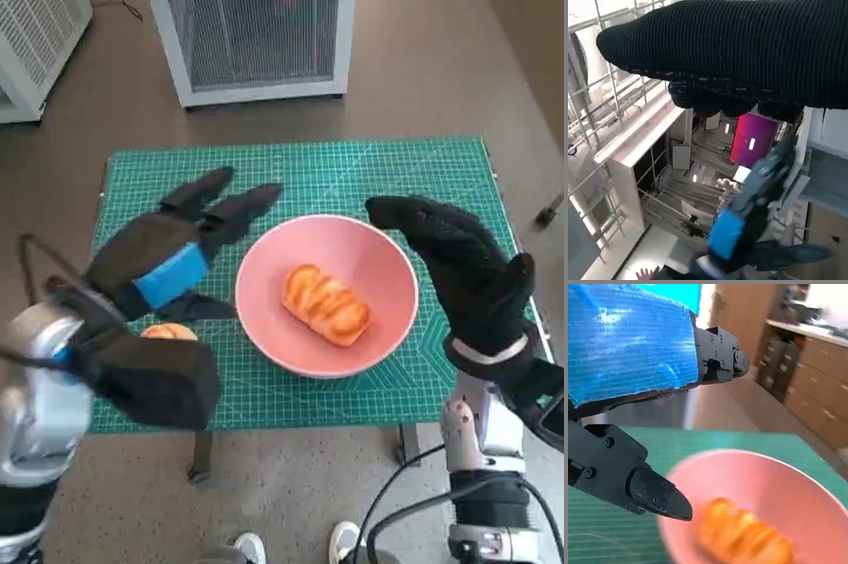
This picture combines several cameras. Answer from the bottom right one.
1. What's the depth to the bread at (746, 538)? Give it in m. Tell me briefly.
Somewhere near 0.245 m.
2. Depth comparison between the spot at (840, 446) and the spot at (752, 536): which is farther? Tell me briefly.
The spot at (840, 446) lies farther out.
3. What margin of depth does the spot at (833, 392) have over the spot at (767, 443)? Give it in m. Tell me briefly.
Around 1.515 m deeper.
4. If you stretched a string from the bread at (746, 538) straight to the spot at (840, 446), how long would it be? Give it in m. Tell me briefly.
2.015 m or so.
5. Give me the depth of the spot at (750, 384). Give it in m. Tell me briefly.
3.365 m, roughly.
